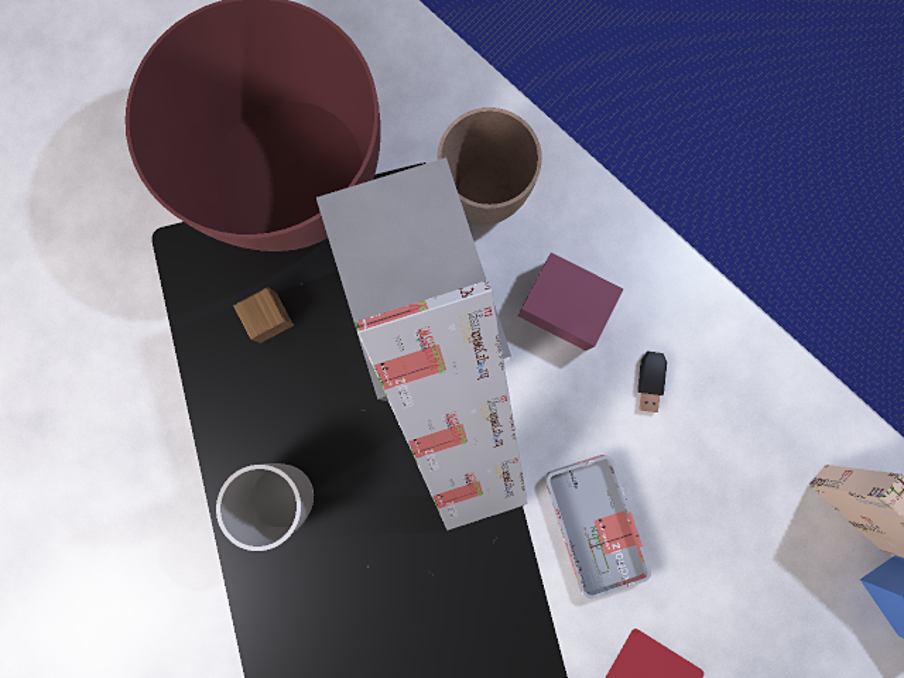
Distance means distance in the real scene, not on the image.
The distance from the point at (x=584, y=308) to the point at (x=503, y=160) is 4.6in.
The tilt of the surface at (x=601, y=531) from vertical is 90°.
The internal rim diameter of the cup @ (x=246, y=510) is 1.8in.
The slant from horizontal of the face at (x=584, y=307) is 0°.
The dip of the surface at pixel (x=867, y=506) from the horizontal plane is 90°.
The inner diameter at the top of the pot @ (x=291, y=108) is 5.5in.
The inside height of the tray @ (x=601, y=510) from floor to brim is 0.4in.
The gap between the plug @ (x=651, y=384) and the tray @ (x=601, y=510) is 1.5in.
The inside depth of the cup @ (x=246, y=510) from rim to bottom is 2.1in.
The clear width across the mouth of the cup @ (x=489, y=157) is 2.3in.
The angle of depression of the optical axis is 84°.
